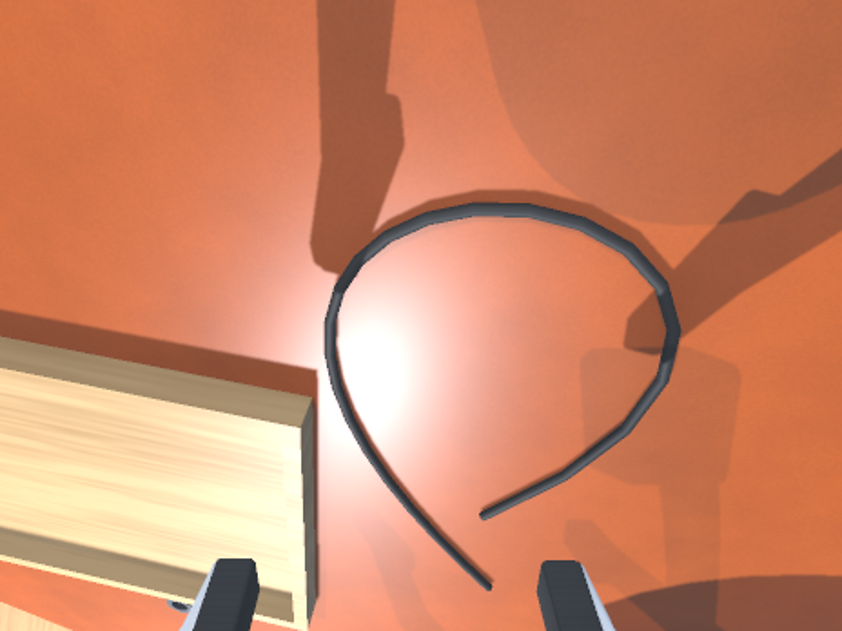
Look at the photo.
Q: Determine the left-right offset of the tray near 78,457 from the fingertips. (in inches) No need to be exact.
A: 5 in to the left, more or less.
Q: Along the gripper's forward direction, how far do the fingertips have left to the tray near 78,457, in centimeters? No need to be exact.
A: About 7 cm, forward only.
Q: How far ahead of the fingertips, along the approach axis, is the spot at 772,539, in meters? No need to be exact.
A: 0.03 m ahead.
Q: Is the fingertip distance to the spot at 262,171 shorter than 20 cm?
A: yes
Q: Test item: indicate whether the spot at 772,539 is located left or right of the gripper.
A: For the spot at 772,539, it's right.
